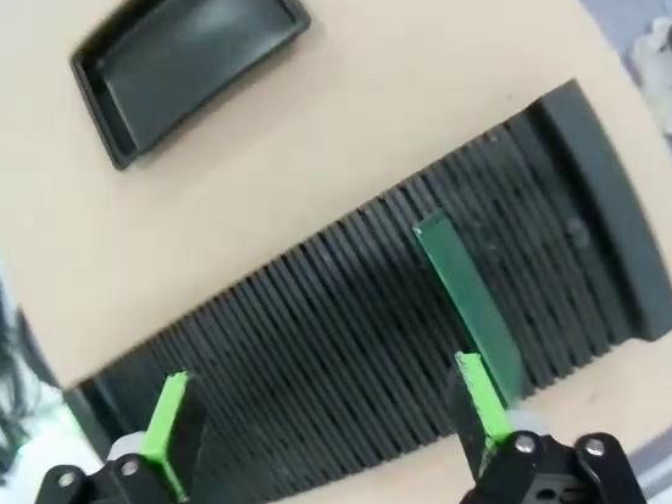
Point 251,284 is at a depth of 32 cm.
The distance between the lens and point 356,414 is 31 cm.
Point 100,100 has a depth from the camera of 33 cm.
The image puts point 199,55 at a depth of 33 cm.
The range from the camera to point 488,242 is 28 cm.
The depth of point 432,89 is 30 cm.
Point 393,380 has a depth from the camera of 31 cm.
